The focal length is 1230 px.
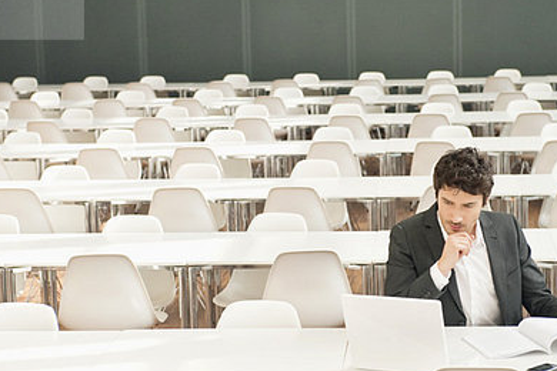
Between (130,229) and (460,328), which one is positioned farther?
(130,229)

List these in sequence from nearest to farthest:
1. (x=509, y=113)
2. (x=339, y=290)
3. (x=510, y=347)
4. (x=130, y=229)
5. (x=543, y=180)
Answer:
(x=510, y=347) → (x=339, y=290) → (x=130, y=229) → (x=543, y=180) → (x=509, y=113)

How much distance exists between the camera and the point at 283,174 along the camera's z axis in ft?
35.1

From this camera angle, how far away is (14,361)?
4147mm

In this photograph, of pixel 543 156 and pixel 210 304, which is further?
pixel 543 156

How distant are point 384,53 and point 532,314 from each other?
13.0 m

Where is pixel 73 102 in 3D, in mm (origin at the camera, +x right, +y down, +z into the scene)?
(-2379, -969, 14344)

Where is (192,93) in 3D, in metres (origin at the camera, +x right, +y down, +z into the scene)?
(-1.19, -1.27, 17.03)

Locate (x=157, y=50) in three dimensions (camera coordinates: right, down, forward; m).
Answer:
(-1.72, -1.92, 17.59)

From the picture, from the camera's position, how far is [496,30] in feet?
55.7

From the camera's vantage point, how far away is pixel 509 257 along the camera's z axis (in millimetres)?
4365

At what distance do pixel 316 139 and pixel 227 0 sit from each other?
8179 millimetres

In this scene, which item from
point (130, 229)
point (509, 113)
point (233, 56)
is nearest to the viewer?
point (130, 229)

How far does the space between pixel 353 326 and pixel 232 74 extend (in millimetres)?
13175

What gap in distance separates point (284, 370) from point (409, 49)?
1355cm

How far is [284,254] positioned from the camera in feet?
17.5

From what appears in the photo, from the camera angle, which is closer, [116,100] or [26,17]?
[116,100]

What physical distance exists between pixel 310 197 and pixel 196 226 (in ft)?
2.27

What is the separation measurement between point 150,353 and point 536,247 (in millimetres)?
2251

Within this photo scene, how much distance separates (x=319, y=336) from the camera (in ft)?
14.2

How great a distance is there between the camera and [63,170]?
818 cm

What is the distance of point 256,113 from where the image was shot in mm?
11692

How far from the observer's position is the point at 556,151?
8.60 metres
